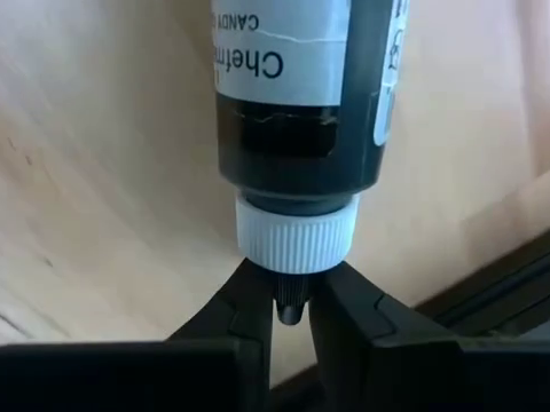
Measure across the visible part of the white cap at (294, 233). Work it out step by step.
True size ≈ 2.6 cm
Endpoints: (237, 235), (352, 233)
Size in the image = √((352 − 237)² + (235 − 233)²) = 115 px
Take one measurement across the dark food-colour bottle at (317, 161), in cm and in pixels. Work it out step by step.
True size ≈ 3.2 cm
Endpoints: (219, 161), (379, 161)
Size in the image = 379 − 219 = 160 px
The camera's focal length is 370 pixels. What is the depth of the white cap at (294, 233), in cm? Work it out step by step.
Depth = focal length × true size ÷ size in the image = 370 × 2.6 ÷ 115 = 8.4 cm
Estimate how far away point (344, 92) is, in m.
0.06
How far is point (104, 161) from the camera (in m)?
0.09
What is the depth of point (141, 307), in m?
0.11
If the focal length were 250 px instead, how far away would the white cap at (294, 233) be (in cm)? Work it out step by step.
Depth = focal length × true size ÷ size in the image = 250 × 2.6 ÷ 115 = 5.7 cm
